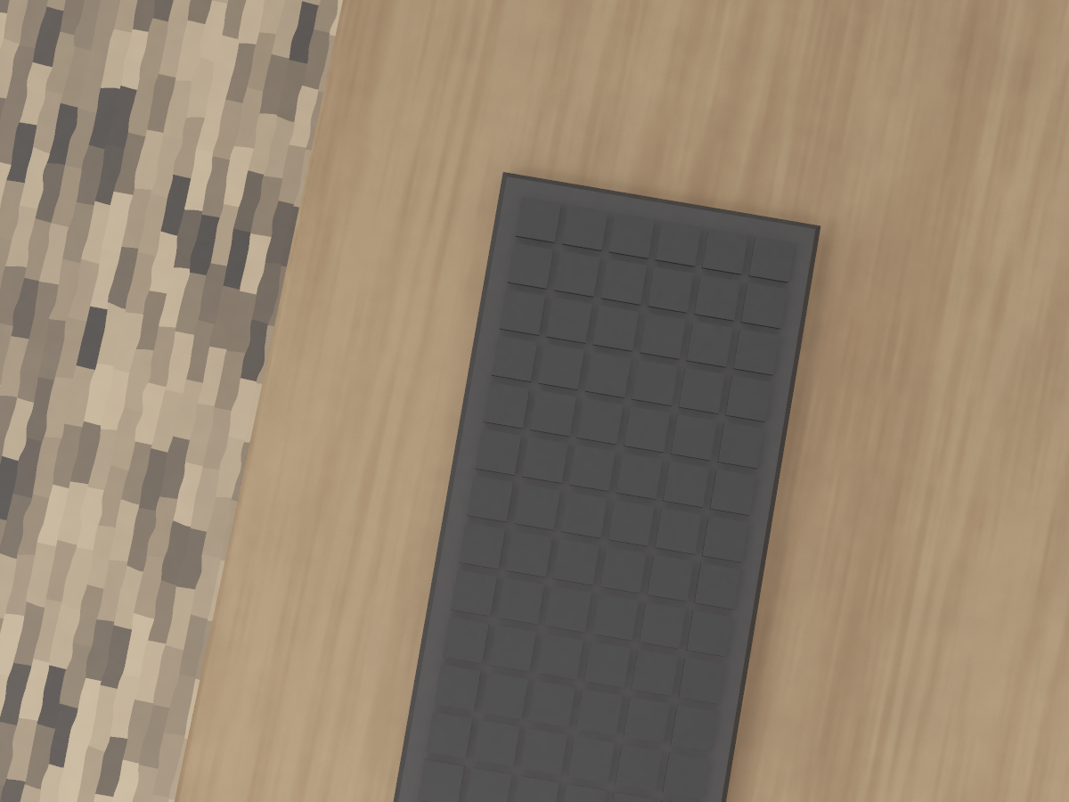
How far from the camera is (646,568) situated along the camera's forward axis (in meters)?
1.33

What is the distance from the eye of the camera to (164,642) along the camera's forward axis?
7.395 feet

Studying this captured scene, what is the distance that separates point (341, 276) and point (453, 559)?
0.410 ft

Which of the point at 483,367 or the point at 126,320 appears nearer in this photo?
the point at 483,367

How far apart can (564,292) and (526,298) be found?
0.02 meters

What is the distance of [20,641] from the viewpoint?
2254 mm

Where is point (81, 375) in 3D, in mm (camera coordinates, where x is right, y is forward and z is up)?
(-308, 2272, 17)

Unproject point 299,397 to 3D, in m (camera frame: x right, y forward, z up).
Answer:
(-0.095, 1.353, 0.001)

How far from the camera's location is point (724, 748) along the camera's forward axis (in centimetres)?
132.5

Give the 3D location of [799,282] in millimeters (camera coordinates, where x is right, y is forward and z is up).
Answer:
(106, 1344, 48)

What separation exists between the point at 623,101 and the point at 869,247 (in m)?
0.12

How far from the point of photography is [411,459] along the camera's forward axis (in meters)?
1.35

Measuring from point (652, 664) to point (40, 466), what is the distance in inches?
40.01

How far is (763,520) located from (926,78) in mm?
195

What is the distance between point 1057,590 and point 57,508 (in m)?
1.06

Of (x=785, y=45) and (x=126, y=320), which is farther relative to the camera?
(x=126, y=320)

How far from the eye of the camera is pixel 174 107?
229.0 cm

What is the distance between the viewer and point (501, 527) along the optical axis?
4.375 ft

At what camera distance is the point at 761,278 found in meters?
1.34

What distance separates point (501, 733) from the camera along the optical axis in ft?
4.34
